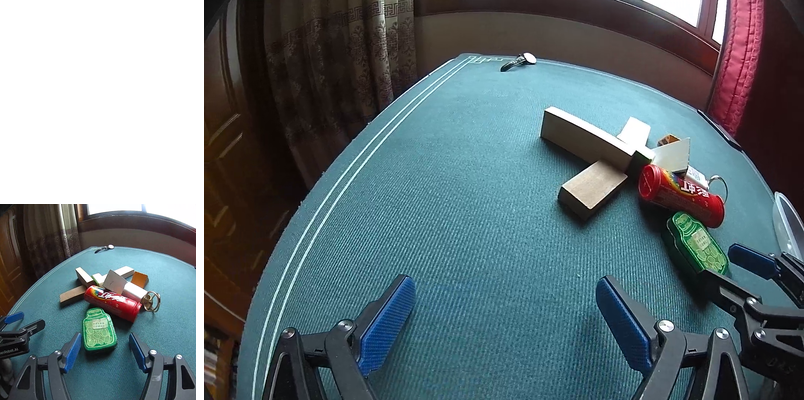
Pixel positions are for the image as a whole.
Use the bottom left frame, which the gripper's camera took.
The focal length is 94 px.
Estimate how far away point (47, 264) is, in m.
0.728
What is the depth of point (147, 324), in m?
0.139
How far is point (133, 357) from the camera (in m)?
0.109
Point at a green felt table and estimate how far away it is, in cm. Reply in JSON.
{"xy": [44, 296], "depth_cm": 21.4}
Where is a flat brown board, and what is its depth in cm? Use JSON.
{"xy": [72, 295], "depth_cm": 17.8}
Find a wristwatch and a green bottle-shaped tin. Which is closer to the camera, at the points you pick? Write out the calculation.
Wristwatch: at (105, 247), depth: about 40.8 cm
Green bottle-shaped tin: at (99, 330), depth: about 12.0 cm
Depths: 12.0 < 40.8
Closer to the camera: green bottle-shaped tin
